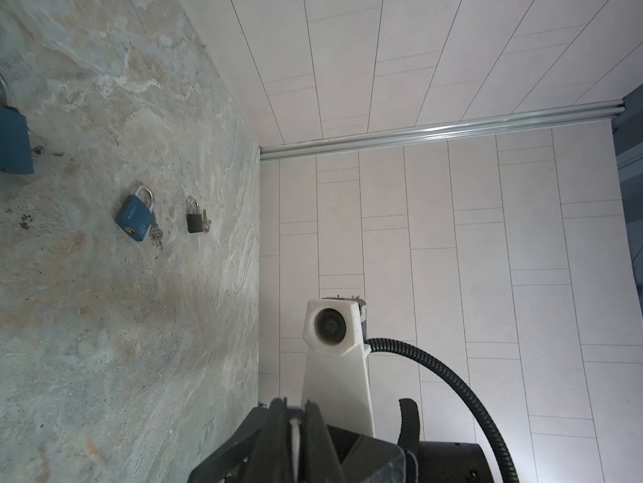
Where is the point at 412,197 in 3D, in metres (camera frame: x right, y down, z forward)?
(0.257, -0.115, 0.837)

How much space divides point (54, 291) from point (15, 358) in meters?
0.052

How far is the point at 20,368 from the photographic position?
0.168 metres

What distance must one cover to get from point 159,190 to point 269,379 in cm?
62.3

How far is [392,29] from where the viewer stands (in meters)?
0.555

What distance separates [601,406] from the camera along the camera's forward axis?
709mm

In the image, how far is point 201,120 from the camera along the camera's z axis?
1.551 ft

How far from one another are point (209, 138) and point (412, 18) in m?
0.424

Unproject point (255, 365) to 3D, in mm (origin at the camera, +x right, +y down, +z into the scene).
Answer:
(-178, 308, 682)

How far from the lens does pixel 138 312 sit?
289 mm

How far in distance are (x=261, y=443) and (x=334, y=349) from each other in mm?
110

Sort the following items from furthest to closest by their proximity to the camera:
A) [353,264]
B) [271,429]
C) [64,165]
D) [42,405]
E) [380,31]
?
[353,264], [380,31], [64,165], [42,405], [271,429]

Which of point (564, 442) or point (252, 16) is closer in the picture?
point (252, 16)

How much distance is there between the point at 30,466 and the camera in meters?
0.167

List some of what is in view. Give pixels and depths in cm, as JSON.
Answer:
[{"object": "thin silver key", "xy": [294, 435], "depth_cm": 7.1}, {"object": "small black padlock", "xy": [194, 221], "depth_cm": 40.8}]

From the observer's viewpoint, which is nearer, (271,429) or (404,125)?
(271,429)

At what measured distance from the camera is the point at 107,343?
9.67 inches

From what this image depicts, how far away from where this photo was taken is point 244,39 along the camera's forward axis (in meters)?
0.533
